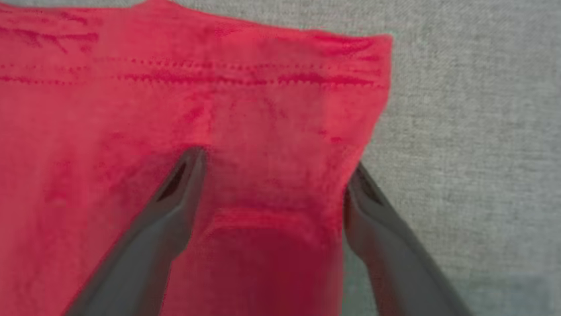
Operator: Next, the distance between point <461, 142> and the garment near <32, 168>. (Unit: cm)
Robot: Best guess: 14.2 cm.
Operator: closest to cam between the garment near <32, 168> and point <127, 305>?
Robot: It looks like point <127, 305> is nearer.
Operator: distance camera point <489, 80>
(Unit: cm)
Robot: I'd say 11.2 cm.
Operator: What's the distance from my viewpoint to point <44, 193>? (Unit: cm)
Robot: I'd estimate 10.0 cm.
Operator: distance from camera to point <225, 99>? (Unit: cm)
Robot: 10.4 cm or so.
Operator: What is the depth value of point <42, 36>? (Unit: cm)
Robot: It's 10.2 cm away.
